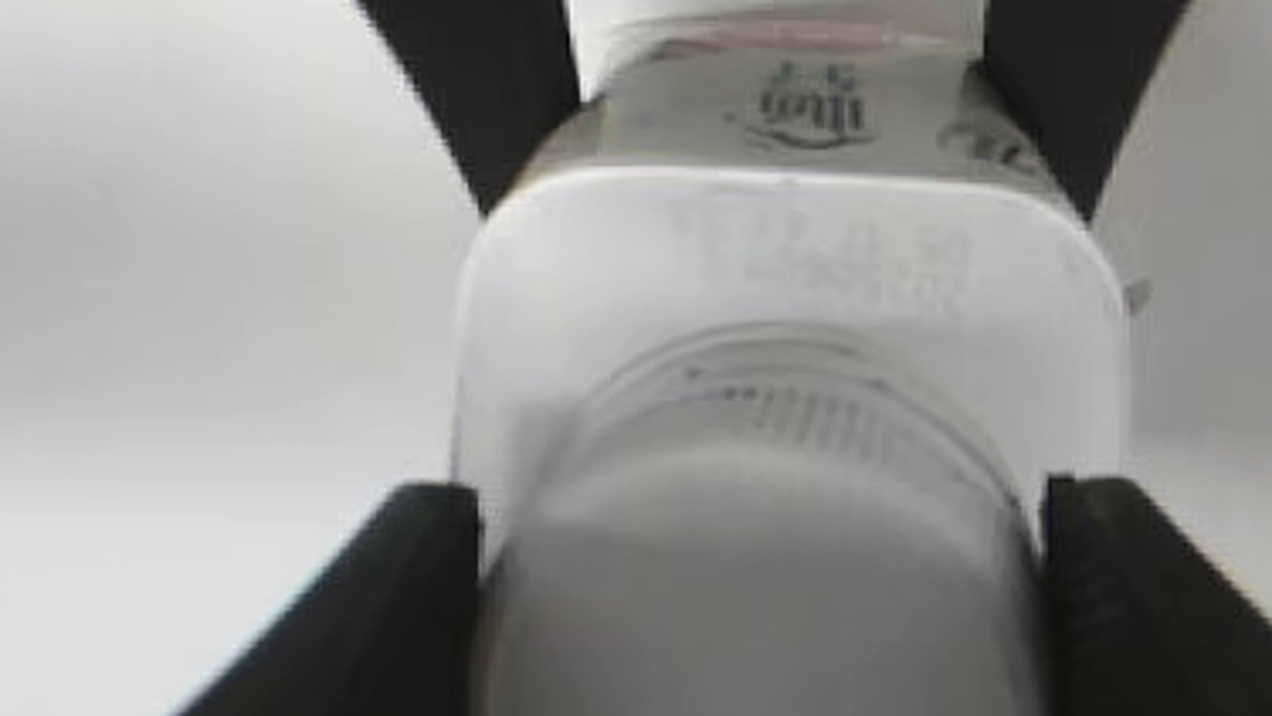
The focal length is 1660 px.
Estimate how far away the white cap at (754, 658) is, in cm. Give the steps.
Physical size ≈ 3.6 cm
Edge pixels: (483, 658), (1039, 658)
Size in pixels = 1039 - 483 = 556 px
Depth = focal length · physical size / size in pixels = 1660 · 3.6 / 556 = 10.7 cm
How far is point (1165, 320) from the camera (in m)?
0.23
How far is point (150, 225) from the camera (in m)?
0.23
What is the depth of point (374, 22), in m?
0.14
